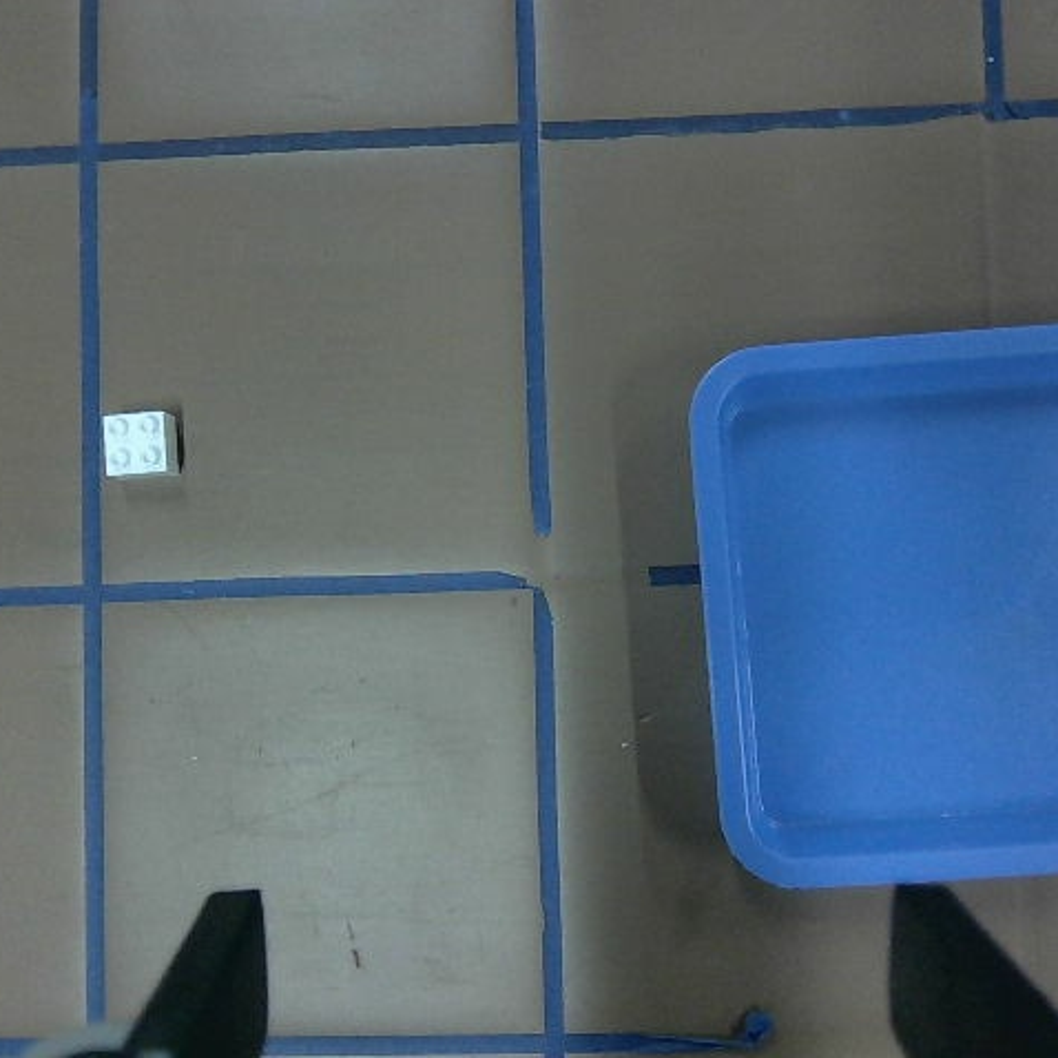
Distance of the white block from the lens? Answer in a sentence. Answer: The distance from the camera to the white block comes out to 54.5 cm.
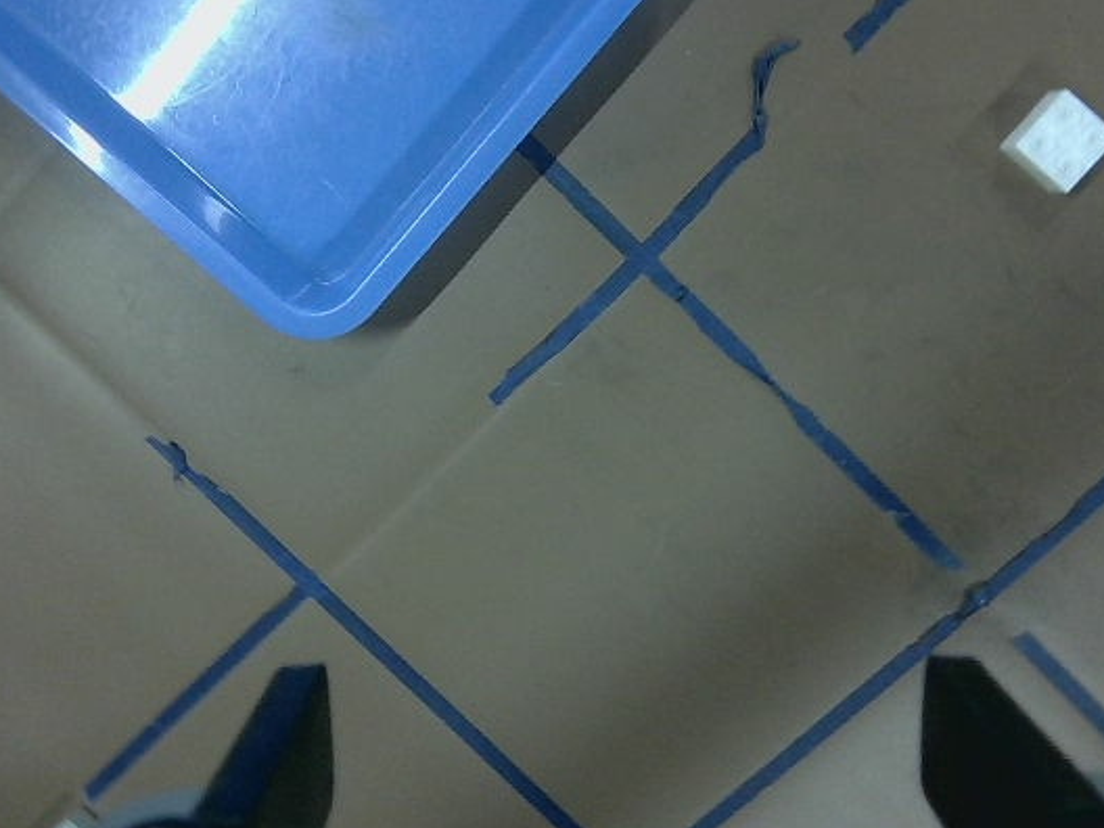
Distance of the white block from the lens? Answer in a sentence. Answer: The distance from the camera to the white block comes out to 42.5 cm.
